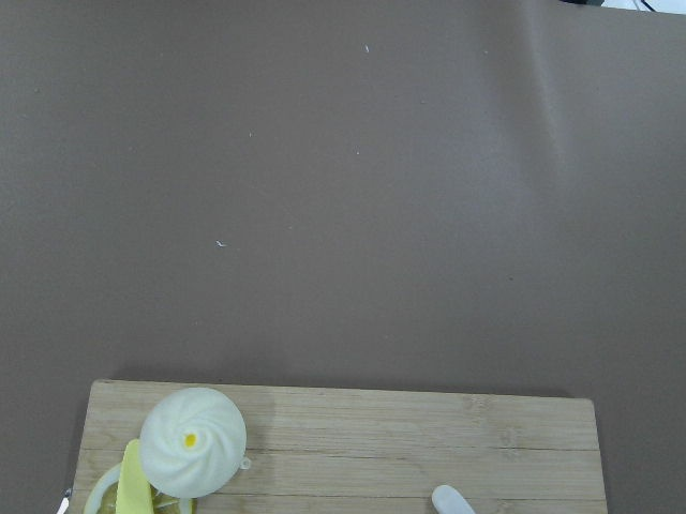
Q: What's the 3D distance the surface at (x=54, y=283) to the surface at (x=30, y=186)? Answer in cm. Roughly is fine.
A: roughly 7 cm
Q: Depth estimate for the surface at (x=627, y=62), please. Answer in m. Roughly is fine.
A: About 0.46 m from the camera.
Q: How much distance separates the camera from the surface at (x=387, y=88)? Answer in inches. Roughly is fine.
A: 16 in.
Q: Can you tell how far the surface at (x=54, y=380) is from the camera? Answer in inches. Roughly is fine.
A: About 12 in from the camera.
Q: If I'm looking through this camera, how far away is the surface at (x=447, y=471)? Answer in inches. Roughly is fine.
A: Around 12 in.
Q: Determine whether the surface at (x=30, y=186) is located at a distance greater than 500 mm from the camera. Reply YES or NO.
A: NO
